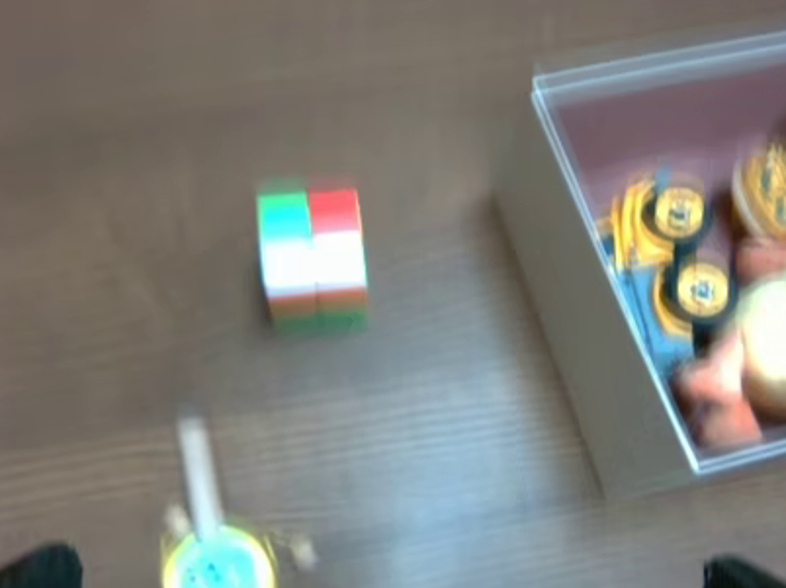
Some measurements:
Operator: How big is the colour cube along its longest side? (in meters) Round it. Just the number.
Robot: 0.07
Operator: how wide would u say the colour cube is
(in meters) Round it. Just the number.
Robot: 0.05
